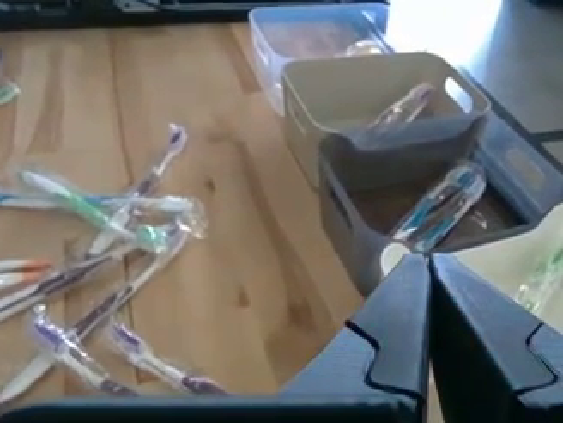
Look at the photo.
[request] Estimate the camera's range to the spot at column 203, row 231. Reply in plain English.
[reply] The depth of the spot at column 203, row 231 is 51.5 cm.
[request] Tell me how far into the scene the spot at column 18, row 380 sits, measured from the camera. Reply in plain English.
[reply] In this image, the depth of the spot at column 18, row 380 is roughly 40.4 cm.
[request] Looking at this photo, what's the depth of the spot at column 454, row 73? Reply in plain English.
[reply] In camera coordinates, the spot at column 454, row 73 has a depth of 59.5 cm.
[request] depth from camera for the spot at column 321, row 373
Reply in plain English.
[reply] The estimated depth of the spot at column 321, row 373 from the camera is 6.3 cm.
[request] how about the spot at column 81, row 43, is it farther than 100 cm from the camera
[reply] no
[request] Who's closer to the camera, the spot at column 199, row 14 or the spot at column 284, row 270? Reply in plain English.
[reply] Depth-wise, of the spot at column 199, row 14 and the spot at column 284, row 270, the nearer is the spot at column 284, row 270.
